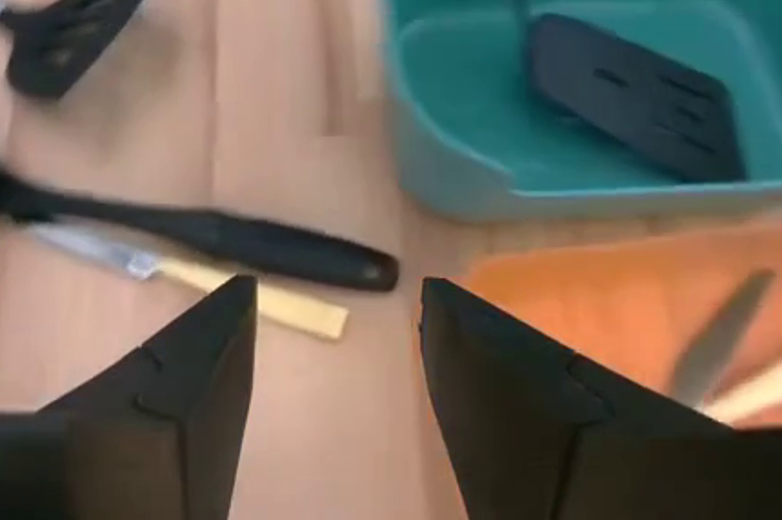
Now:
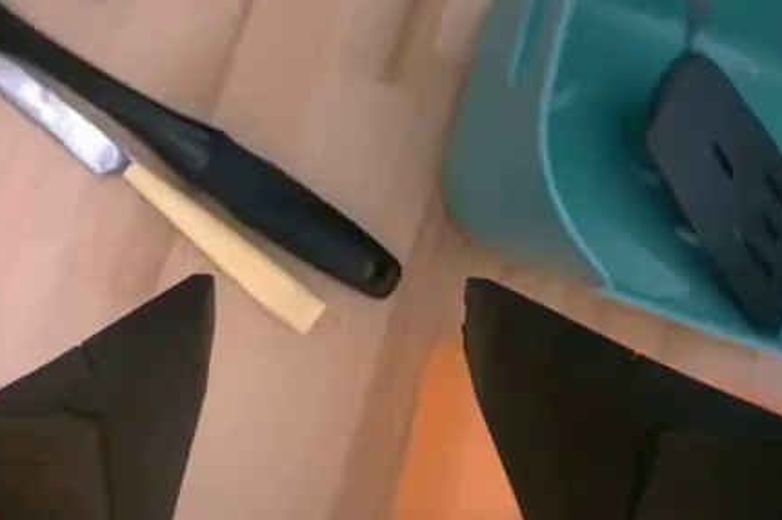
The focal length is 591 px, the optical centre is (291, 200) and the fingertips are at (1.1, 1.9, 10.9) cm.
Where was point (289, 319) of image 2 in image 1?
[322, 330]
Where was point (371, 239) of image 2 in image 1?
[365, 247]
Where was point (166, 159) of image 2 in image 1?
[187, 244]
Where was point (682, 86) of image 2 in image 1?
[544, 41]
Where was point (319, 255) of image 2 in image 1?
[327, 274]
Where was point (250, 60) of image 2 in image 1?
[227, 158]
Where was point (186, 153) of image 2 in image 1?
[202, 236]
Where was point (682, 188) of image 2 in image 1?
[592, 113]
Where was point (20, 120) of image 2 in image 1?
[75, 266]
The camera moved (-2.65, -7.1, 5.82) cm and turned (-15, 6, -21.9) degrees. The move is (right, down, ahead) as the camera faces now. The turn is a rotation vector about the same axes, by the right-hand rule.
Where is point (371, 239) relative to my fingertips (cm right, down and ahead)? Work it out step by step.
Match in image 1: (365, 247)
Lens distortion: small
With the camera's turn undone = (365, 247) rotated by (15, -6, 21.9) degrees = (311, 108)
Parallax in y = 108 - 239 = -131 px
Pixels from centre = 108 - 200 = -92 px
Depth = (focal length * move down - pixels from centre * move ahead) / parallax = (591 * (-7.1) - (-92) * 5.82) / (-131) = (-4196.1 - (-535.44)) / (-131) = -3660.66 / (-131) = 27.9 cm
Right of the camera = (x - centre x) * depth / focal length = (371 - 291) * 27.9 / 591 = 3.8 cm
Down from the camera = (y - centre y) * depth / focal length = (239 - 200) * 27.9 / 591 = 1.8 cm
Offset = (right, down, depth) - fingertips = (3.8, 1.8, 27.9) - (1.1, 1.9, 10.9) = (2.7, -0.1, 17.0) cm
Between the fingers? no
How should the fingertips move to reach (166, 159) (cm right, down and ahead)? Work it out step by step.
Match in image 1: (187, 244)
Lens distortion: small
With the camera's turn undone = (187, 244) rotated by (15, -6, 21.9) degrees = (140, 34)
Parallax in y = 34 - 159 = -125 px
Pixels from centre = 34 - 200 = -166 px
Depth = (focal length * move down - pixels from centre * move ahead) / parallax = (591 * (-7.1) - (-166) * 5.82) / (-125) = (-4196.1 - (-966.12)) / (-125) = -3229.98 / (-125) = 25.8 cm
Right of the camera = (x - centre x) * depth / focal length = (166 - 291) * 25.8 / 591 = -5.5 cm
Down from the camera = (y - centre y) * depth / focal length = (159 - 200) * 25.8 / 591 = -1.8 cm
Offset = (right, down, depth) - fingertips = (-5.5, -1.8, 25.8) - (1.1, 1.9, 10.9) = (-6.6, -3.7, 14.9) cm
Between the fingers? no
